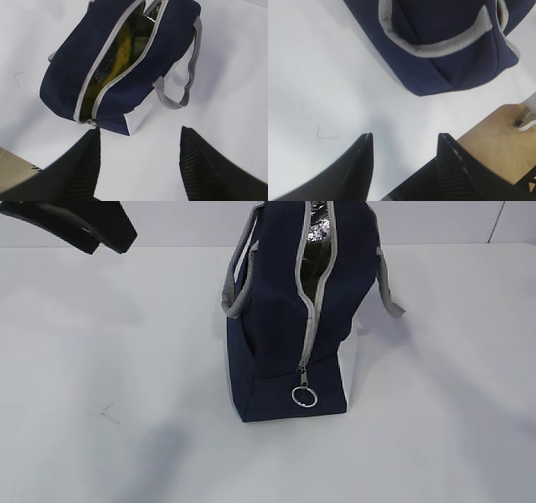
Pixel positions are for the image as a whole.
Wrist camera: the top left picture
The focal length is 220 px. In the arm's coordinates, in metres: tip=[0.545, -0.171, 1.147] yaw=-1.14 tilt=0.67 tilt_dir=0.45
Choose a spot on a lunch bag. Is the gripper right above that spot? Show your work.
Lunch bag: at (75, 70)
Going straight down, the gripper lands at: (139, 149)
Gap right in the image ~ -0.085 m
Gap up in the image ~ 0.102 m
Image right, in the arm's axes = (cos(yaw), sin(yaw)) = (cos(-1.14), sin(-1.14)) = (0.418, -0.909)
Image up, in the arm's axes = (-sin(yaw), cos(yaw)) = (0.909, 0.418)
Move = gap right * image right + gap up * image up = -0.085 * (0.418, -0.909) + 0.102 * (0.909, 0.418) = (0.057, 0.120) m
New position = tip + move = (0.545, -0.171) + (0.057, 0.120) = (0.602, -0.051) m
Length of the move = sqrt(0.057**2 + 0.120**2) = 0.133 m
Lined up (within 0.02 m)? 0.133 >= 0.02, so no
